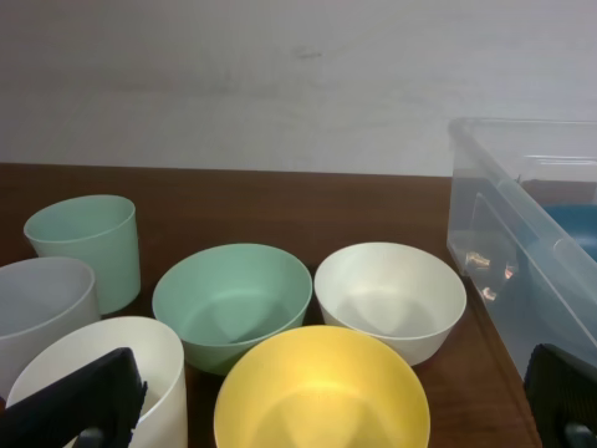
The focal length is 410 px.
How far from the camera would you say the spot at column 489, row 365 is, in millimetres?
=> 302
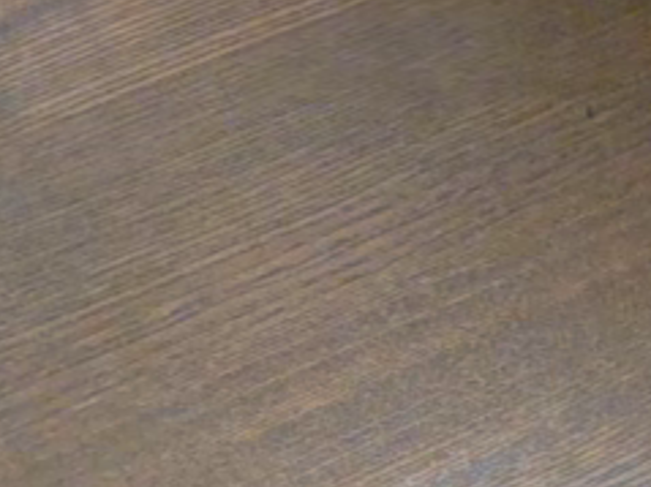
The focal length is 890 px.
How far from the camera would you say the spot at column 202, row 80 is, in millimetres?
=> 351
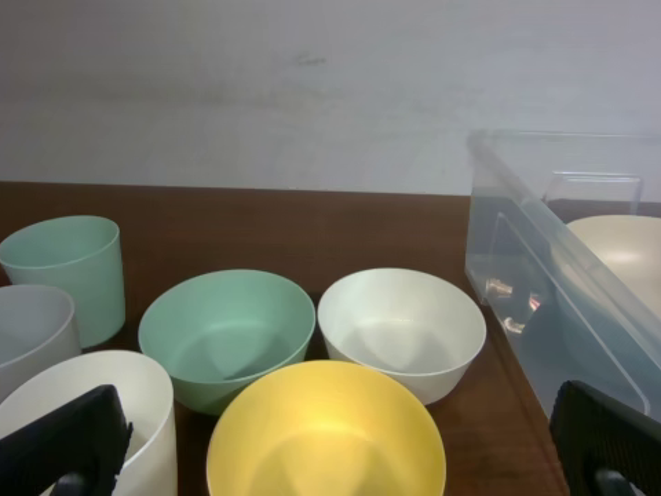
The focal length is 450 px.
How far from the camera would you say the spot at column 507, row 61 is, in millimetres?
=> 535
